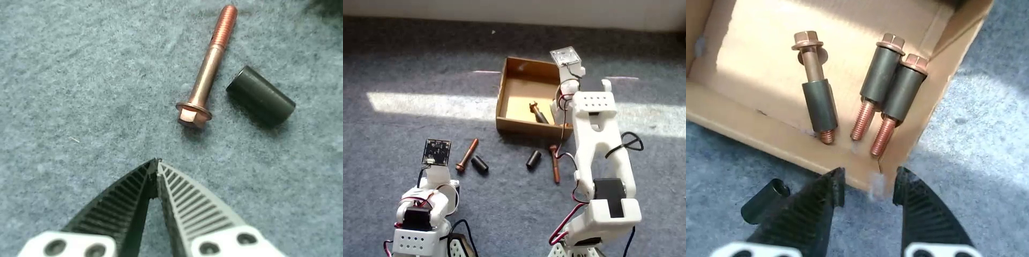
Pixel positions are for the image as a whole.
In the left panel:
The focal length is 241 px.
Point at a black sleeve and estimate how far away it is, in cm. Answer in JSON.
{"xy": [261, 96], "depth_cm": 12.7}
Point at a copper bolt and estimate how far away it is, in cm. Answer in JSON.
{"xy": [207, 75], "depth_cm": 13.4}
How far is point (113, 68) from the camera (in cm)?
14.5
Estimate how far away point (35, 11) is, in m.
0.150
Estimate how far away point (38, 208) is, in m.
0.137
